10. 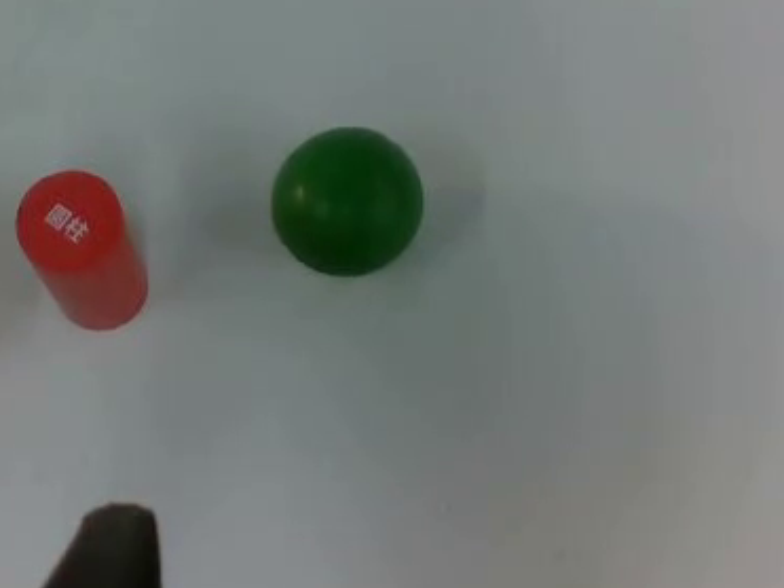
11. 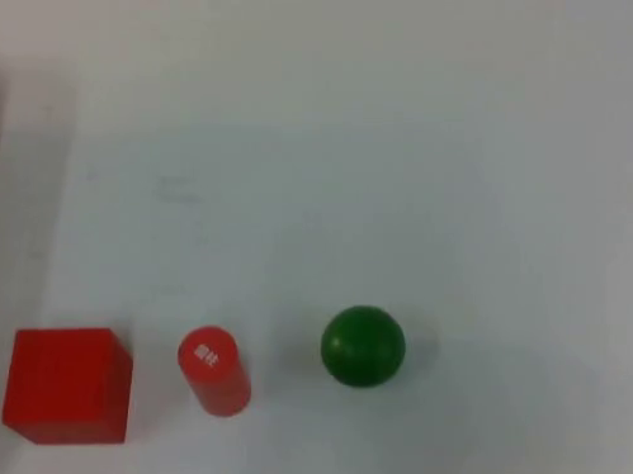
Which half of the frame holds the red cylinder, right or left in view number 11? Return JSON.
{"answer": "left"}
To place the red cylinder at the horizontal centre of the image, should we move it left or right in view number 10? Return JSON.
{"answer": "right"}
